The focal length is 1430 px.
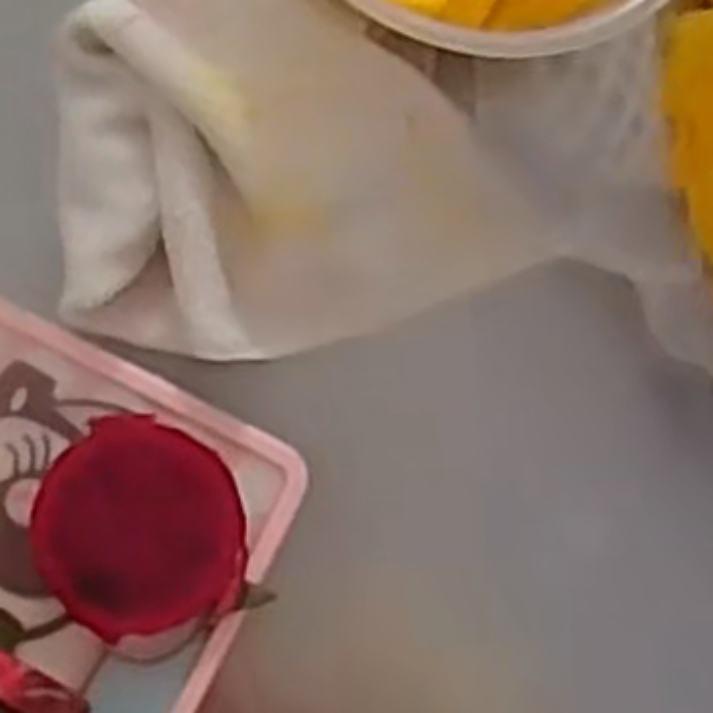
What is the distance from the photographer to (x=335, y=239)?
491mm

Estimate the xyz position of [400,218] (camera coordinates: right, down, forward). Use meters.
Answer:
(0.015, -0.048, 0.494)

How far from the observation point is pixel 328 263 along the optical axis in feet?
1.622

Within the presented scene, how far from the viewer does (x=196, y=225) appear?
1.543 feet

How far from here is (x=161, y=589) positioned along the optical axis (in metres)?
0.482

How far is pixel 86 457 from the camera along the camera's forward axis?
473 mm

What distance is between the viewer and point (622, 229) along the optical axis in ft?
1.641

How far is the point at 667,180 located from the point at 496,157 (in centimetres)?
6.2

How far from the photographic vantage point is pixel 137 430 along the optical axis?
1.570 feet

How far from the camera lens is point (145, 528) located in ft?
1.572

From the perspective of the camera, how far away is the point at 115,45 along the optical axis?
1.502 feet

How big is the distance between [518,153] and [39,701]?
236 mm

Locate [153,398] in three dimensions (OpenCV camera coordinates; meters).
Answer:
(-0.070, 0.014, 0.490)

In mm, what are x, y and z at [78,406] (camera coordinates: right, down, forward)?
(-95, 17, 486)

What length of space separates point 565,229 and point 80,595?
20.5 centimetres

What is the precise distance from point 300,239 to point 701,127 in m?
0.146
